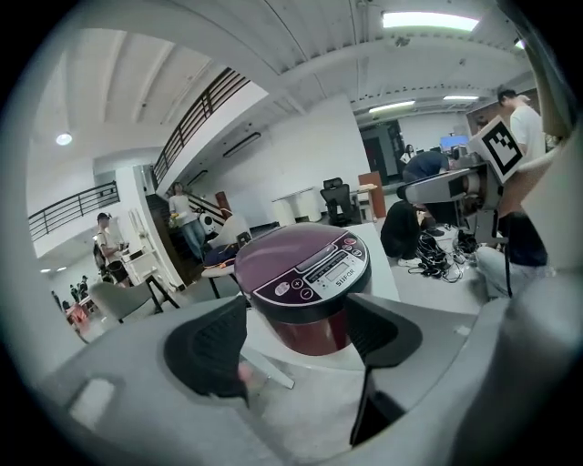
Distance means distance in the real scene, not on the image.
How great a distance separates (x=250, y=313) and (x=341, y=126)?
3338 mm

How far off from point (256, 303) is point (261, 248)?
119 millimetres

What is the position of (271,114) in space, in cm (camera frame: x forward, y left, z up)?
(243.5, 49.1, 247.3)

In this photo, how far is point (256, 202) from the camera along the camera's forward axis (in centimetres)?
384.8

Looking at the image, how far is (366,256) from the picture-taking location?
20.5cm

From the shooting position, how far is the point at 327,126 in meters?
2.50

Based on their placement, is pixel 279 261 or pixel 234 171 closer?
pixel 279 261

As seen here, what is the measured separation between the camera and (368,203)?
2.47m

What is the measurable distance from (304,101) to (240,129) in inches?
60.40

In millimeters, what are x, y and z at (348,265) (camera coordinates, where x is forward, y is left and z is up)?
(193, -81, -55)

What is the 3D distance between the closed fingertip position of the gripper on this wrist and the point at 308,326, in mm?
95

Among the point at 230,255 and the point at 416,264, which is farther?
the point at 416,264

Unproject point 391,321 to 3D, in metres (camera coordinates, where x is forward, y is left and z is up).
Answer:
(0.045, -0.042, -0.040)

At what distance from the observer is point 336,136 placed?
2.52m

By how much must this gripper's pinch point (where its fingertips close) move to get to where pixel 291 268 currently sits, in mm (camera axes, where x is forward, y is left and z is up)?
(98, 11, -9)

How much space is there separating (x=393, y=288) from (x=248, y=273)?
0.39 metres

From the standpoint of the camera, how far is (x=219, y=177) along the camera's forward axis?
393.3 centimetres

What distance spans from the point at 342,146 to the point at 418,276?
8.863ft

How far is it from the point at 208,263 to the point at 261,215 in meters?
3.03

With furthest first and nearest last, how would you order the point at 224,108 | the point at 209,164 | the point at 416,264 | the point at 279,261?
the point at 209,164, the point at 224,108, the point at 416,264, the point at 279,261

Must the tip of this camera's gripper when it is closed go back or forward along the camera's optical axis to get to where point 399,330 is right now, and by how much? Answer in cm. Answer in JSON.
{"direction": "back", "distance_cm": 7.0}

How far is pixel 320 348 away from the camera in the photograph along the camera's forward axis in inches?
7.23

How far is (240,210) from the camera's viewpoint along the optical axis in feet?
13.68

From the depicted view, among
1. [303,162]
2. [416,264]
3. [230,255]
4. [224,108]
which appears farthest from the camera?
[303,162]

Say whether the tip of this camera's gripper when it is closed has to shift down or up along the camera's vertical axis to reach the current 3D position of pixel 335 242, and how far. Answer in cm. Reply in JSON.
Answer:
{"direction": "up", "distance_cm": 2.8}

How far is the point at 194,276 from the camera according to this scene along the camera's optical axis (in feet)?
6.65

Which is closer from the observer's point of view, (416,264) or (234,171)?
(416,264)
